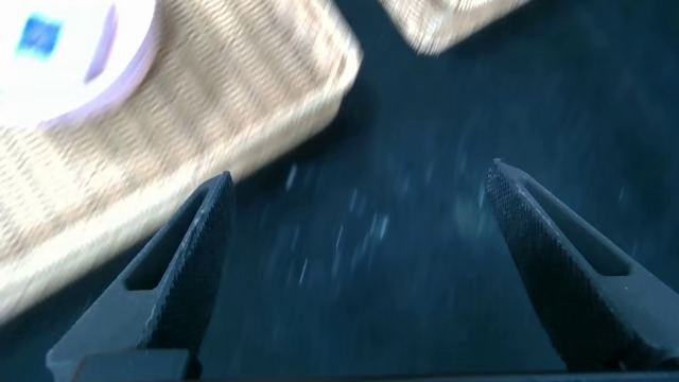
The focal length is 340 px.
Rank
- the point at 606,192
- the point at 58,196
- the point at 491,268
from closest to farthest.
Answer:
the point at 58,196 < the point at 491,268 < the point at 606,192

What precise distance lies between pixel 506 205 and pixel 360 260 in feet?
0.61

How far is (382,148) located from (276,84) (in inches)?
4.19

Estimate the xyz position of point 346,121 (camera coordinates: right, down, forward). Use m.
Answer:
(0.012, -0.060, 0.303)

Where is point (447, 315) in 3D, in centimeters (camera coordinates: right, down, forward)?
(9.6, 10.5, 28.5)

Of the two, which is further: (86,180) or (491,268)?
(491,268)

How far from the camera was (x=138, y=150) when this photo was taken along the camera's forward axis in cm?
26.5

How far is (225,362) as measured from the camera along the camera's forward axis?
25.7 centimetres

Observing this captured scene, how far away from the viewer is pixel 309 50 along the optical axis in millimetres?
292

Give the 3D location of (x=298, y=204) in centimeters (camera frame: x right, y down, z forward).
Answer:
(-2.8, 1.2, 28.4)

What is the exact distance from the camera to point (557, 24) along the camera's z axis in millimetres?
362

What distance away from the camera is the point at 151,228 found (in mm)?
259

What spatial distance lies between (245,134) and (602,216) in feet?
1.12

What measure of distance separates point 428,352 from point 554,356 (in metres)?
0.12

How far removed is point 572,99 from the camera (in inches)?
13.71

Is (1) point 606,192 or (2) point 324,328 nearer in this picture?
(2) point 324,328

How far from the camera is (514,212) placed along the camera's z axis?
0.337 feet

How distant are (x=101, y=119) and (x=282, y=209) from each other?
15.8 centimetres

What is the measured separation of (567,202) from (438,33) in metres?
0.20

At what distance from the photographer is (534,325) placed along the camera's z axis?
0.29 meters

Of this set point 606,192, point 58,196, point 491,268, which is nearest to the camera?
point 58,196

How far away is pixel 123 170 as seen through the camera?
0.856 ft

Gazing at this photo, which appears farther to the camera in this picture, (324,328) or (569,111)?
(569,111)
